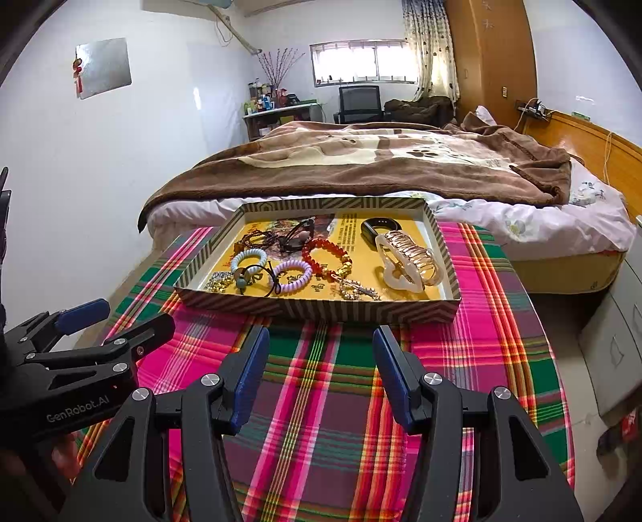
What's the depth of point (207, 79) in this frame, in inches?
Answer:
About 58.9 in.
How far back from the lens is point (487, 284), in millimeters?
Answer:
255 mm from the camera.
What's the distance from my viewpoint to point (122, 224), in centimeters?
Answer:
Estimated at 108.9 cm.
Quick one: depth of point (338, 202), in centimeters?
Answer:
I'd say 40.8 cm.
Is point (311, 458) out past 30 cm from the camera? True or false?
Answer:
false
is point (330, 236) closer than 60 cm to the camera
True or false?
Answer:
true
